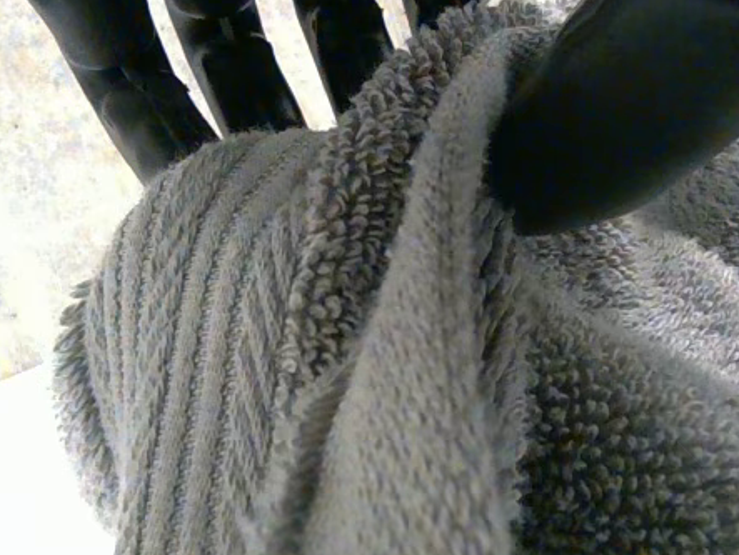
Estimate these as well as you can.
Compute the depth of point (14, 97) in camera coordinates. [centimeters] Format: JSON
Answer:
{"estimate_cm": 61.2}
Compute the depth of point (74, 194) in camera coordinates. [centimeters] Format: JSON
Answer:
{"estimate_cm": 64.0}
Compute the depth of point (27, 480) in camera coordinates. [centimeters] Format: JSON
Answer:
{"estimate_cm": 57.9}
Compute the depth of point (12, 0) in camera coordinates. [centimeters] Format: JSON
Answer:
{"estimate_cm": 59.5}
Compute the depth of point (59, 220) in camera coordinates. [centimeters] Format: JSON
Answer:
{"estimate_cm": 64.2}
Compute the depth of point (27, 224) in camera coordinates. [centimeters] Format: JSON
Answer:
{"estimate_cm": 63.7}
